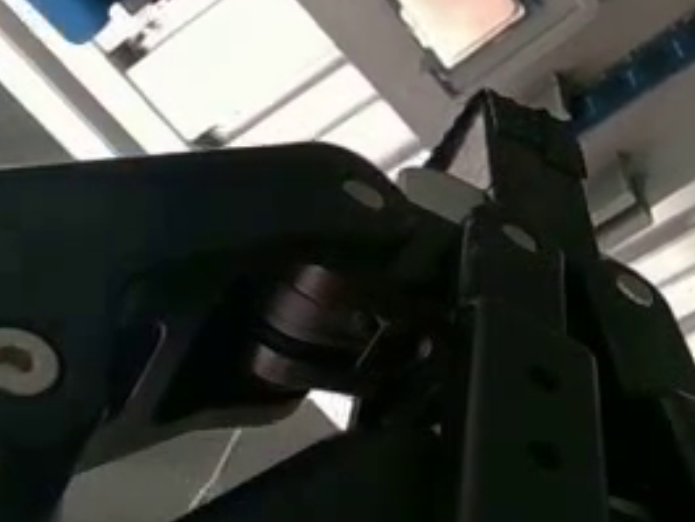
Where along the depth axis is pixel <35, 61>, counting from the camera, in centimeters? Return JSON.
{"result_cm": 35.4}
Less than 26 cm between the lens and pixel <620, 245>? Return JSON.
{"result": false}
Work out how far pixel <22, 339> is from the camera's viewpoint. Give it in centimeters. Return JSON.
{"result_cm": 7.9}
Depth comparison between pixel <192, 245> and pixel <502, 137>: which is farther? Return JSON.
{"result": "pixel <502, 137>"}
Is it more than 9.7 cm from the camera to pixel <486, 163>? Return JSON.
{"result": true}
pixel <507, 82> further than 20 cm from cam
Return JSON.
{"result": true}
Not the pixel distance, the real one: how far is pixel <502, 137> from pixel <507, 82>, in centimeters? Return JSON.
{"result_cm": 19.0}
